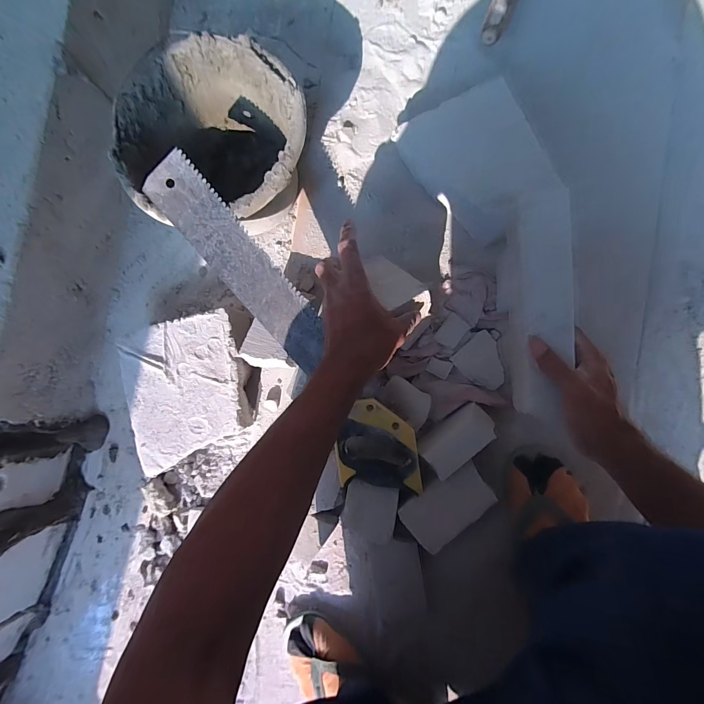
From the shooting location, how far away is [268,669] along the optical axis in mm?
542

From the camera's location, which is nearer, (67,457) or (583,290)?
(583,290)

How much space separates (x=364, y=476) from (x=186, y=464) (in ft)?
1.030

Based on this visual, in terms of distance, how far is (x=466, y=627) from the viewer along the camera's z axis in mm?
488

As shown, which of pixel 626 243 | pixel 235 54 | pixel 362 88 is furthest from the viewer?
pixel 362 88

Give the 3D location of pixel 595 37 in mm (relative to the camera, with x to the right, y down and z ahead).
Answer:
(363, -468, 507)

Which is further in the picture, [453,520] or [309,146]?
[309,146]

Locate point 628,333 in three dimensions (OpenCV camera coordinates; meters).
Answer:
(0.398, -0.026, 0.490)

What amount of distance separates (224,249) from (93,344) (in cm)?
36.1

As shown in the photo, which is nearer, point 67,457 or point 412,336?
point 412,336

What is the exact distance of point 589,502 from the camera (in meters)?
0.459

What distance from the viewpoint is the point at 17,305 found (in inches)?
18.87

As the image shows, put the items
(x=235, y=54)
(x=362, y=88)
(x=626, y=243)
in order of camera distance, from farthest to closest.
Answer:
(x=362, y=88) → (x=626, y=243) → (x=235, y=54)

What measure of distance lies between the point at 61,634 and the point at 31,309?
0.581m

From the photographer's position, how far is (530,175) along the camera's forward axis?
18.58 inches

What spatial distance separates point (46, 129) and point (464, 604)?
0.897 meters

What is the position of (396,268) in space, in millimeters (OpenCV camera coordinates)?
(58, -107, 440)

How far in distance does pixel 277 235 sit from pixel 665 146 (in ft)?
1.950

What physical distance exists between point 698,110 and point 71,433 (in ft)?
3.625

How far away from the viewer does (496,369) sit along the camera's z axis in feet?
1.652

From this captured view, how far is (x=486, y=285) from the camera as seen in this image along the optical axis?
0.514m

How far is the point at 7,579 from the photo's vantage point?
52.3 cm

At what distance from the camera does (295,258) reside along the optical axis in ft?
1.901
